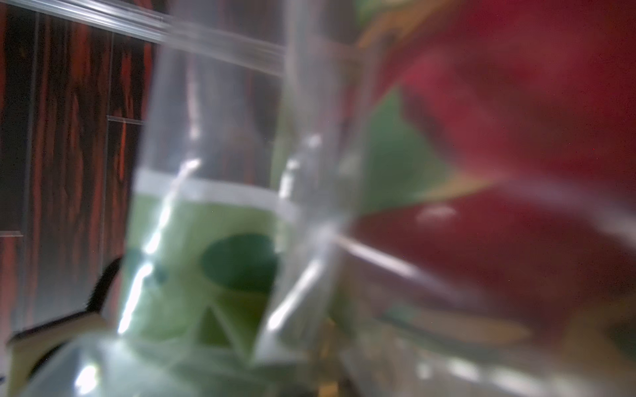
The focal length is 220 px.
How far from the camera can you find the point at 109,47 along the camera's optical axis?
473 mm

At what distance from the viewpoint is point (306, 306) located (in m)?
0.094

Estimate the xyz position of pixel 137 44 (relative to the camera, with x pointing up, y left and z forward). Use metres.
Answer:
(0.314, 0.406, 0.490)

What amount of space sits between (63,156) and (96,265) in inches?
8.63

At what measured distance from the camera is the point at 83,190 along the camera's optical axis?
1.525 ft

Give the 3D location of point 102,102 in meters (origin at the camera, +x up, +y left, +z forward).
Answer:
(0.188, 0.468, 0.472)

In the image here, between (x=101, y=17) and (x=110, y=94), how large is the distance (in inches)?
5.47

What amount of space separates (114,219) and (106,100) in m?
0.238

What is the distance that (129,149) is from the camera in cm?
49.3

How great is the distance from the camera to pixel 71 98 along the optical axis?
1.485 feet

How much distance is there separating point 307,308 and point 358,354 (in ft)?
0.095

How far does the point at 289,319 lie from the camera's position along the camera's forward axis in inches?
4.73

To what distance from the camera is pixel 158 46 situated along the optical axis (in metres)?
0.503

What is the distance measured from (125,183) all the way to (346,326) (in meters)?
0.600

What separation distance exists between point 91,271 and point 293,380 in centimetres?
63.4

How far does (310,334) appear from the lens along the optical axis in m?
0.121

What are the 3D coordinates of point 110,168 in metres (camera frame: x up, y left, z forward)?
(0.057, 0.457, 0.481)

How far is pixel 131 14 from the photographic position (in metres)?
0.458
